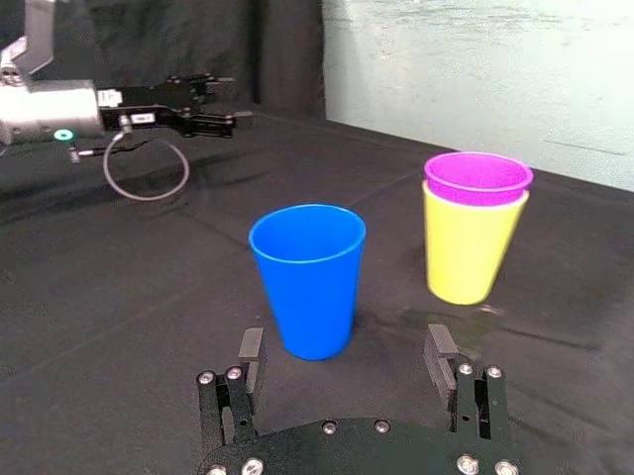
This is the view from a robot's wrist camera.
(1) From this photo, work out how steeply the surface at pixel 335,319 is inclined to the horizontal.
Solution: 82°
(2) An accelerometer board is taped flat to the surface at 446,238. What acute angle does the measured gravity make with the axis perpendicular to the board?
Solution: 83°
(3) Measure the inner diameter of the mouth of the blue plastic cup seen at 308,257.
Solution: 6.1 cm
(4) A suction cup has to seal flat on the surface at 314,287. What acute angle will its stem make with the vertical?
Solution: 83°
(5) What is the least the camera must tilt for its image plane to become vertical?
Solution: 31°
